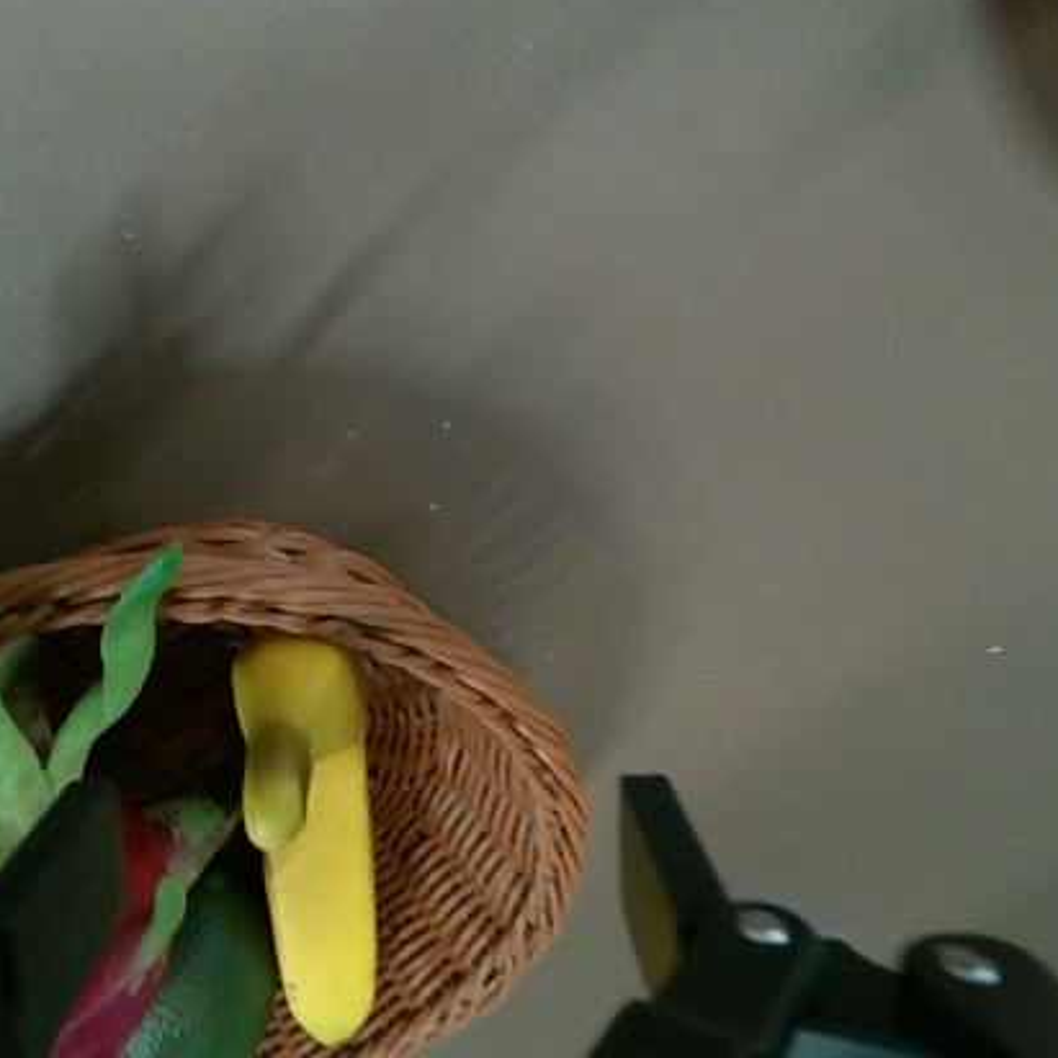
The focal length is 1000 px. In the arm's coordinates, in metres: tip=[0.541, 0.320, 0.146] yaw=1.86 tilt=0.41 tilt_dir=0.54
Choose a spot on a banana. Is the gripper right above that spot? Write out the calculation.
Banana: pixel (302, 704)
Spot straight below the gripper: (335, 395)
Error right in the image: about -0.014 m
Error up in the image: about -0.050 m
Image right, in the arm's axes = (cos(yaw), sin(yaw)) = (cos(1.86), sin(1.86)) = (-0.285, 0.958)
Image up, in the arm's axes = (-sin(yaw), cos(yaw)) = (-0.958, -0.285)
Move = error right * image right + error up * image up = -0.014 * (-0.285, 0.958) + (-0.050) * (-0.958, -0.285) = (0.052, 0.001) m
New position = tip + move = (0.541, 0.320) + (0.052, 0.001) = (0.593, 0.321) m
Length of the move = sqrt(0.052^2 + 0.001^2) = 0.052 m
Lined up (within 0.02 m)? 0.052 >= 0.02, so no
